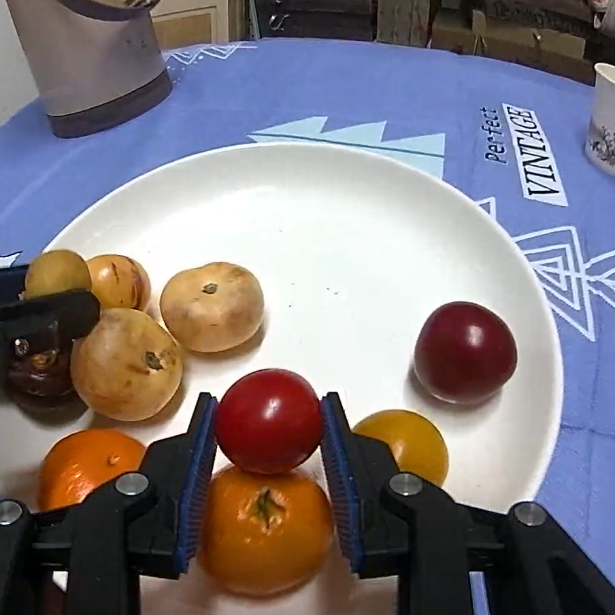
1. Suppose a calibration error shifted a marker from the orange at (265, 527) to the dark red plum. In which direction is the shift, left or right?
right
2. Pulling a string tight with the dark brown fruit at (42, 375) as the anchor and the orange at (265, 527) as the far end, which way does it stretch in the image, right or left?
right
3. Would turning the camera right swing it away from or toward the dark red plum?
toward
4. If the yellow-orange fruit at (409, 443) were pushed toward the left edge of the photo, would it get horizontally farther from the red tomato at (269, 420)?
no
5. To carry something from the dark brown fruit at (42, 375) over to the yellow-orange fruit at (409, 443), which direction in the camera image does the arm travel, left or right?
right
